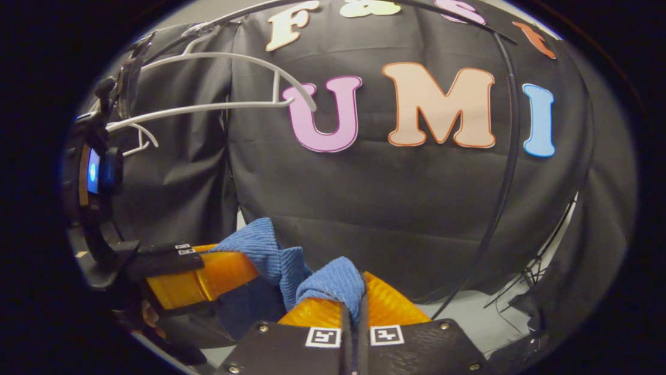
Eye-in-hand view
Q: the spot at [489, 80] vs the spot at [280, 160], which is further away
A: The spot at [280, 160] is farther.
Q: Of the two, the spot at [389, 80] and the spot at [428, 198], which one is farther back?
A: That would be the spot at [428, 198].
Q: Any idea how far the spot at [508, 129] is from the spot at [489, 80]?
A: Straight line: 19.0 cm.
Q: For this photo, is the spot at [442, 86] or the spot at [382, 210] closer to the camera?
A: The closer one is the spot at [442, 86].
